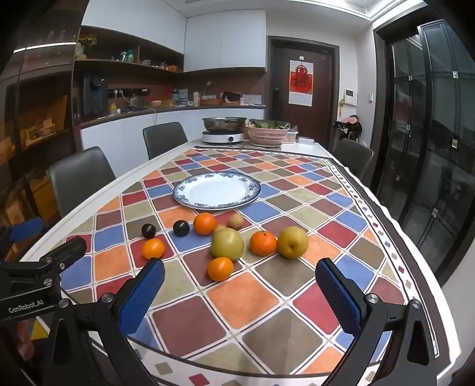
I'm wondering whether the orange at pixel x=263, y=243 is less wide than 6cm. yes
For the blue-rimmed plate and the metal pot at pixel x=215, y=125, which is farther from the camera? the metal pot
